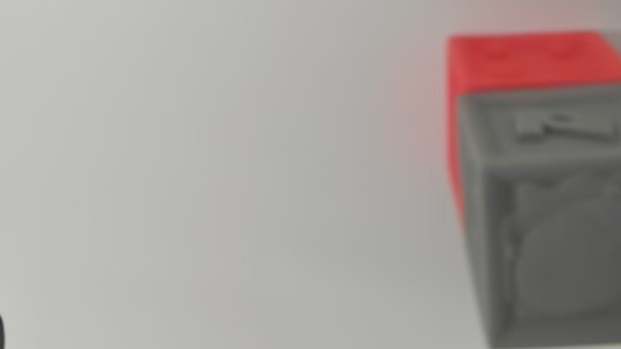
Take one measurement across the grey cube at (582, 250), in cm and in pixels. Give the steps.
Actual size ≈ 7.2 cm
Opposite edges: (575, 86), (587, 342)
Size in pixels = √((587 - 575)² + (342 - 86)²) = 256 px
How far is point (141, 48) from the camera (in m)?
0.315
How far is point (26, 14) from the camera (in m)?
0.312
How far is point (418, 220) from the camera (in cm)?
33.4
